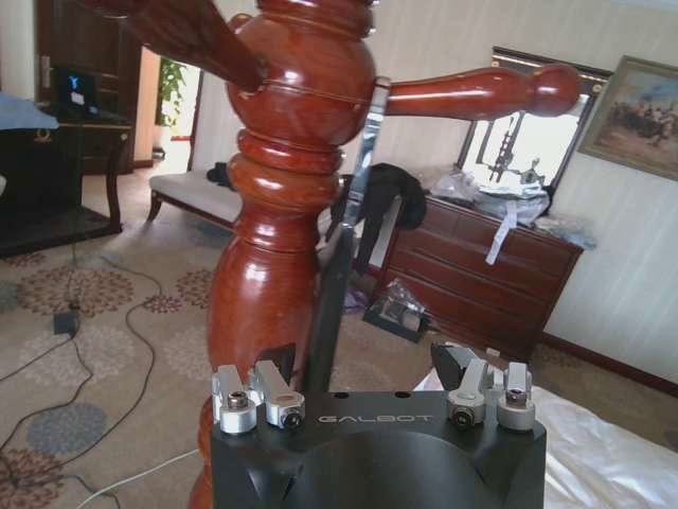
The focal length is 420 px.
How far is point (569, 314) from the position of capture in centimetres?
311.7

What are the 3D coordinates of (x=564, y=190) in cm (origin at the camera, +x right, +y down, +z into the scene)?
(156.8, -48.9, 291.7)

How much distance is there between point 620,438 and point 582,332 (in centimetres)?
208.2

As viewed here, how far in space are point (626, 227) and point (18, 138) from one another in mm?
3946

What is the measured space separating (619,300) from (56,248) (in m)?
3.854

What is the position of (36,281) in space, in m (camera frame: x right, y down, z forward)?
(-1.682, 0.119, 2.285)

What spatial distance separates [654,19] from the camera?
251.8cm

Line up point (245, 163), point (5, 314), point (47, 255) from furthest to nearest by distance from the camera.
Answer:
point (47, 255) → point (5, 314) → point (245, 163)

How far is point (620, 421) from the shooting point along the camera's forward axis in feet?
8.275

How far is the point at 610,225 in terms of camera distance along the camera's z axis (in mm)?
2872

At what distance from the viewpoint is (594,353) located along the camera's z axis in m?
3.102

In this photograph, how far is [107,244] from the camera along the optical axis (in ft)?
9.445

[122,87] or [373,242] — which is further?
[122,87]

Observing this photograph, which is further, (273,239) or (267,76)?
(273,239)

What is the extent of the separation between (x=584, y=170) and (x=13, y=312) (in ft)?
11.403

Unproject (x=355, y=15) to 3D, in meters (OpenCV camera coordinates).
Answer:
(0.008, -0.131, 0.222)

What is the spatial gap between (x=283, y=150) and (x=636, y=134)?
10.508 feet

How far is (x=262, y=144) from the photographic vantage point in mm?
241

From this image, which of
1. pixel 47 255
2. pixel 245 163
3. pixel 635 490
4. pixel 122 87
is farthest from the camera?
pixel 122 87

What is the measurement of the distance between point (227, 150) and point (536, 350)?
3.102 meters

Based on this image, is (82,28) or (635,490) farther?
(82,28)

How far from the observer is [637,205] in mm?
2784

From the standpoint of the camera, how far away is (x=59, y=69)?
2560 mm
